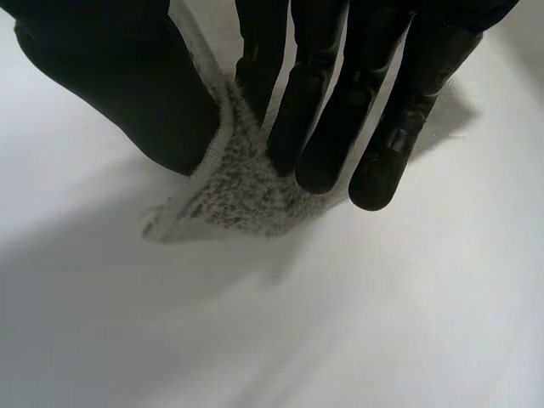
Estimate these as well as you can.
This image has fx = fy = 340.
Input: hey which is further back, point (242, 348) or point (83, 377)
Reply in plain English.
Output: Checking point (242, 348) against point (83, 377), the farther from the camera turns out to be point (242, 348).
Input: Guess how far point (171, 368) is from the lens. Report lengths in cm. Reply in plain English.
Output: The distance between the camera and point (171, 368) comes out to 19.5 centimeters.
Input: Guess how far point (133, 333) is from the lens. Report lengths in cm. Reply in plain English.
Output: Point (133, 333) sits 19.3 centimeters from the camera.
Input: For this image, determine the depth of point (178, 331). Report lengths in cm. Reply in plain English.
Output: Looking through the camera, point (178, 331) is about 20.1 centimeters away.
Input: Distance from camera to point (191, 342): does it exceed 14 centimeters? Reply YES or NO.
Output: YES.
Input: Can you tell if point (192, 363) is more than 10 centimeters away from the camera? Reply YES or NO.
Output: YES.
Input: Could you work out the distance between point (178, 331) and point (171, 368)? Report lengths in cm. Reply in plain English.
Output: The distance of point (178, 331) from point (171, 368) is about 2.0 centimeters.
